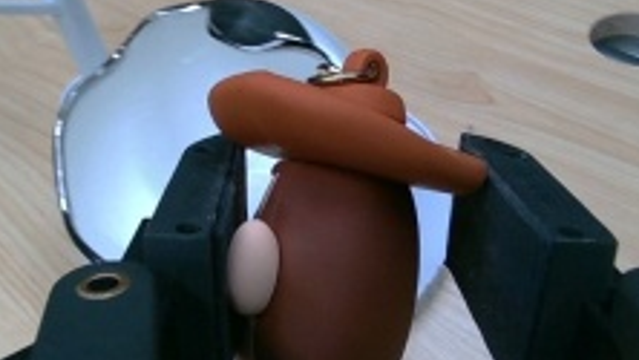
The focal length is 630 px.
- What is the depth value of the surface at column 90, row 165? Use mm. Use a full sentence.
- From where the picture was taken, the surface at column 90, row 165 is about 259 millimetres away.
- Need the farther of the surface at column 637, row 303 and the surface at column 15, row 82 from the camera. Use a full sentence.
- Comparing the surface at column 637, row 303 with the surface at column 15, row 82, the object at greater depth is the surface at column 15, row 82.
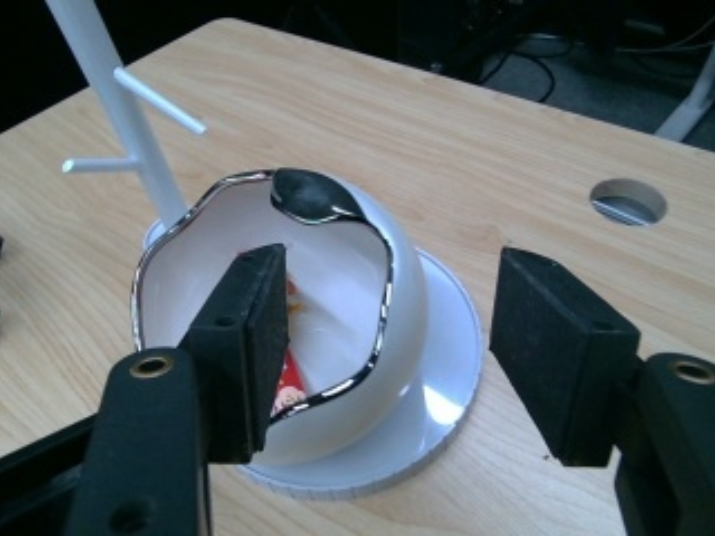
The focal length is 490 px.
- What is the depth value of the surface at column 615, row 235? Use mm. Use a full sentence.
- From where the picture was taken, the surface at column 615, row 235 is about 323 millimetres away.
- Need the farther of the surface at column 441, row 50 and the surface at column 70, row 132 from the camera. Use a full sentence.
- Comparing the surface at column 441, row 50 with the surface at column 70, row 132, the object at greater depth is the surface at column 441, row 50.
